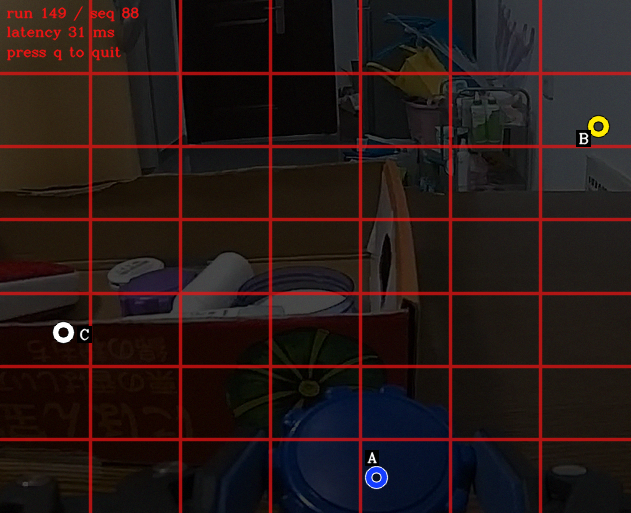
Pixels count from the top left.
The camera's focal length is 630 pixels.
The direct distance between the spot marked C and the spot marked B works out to 1.42m.
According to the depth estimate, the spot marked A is 0.13m from the camera.
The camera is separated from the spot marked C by 0.22m.
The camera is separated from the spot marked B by 1.36m.
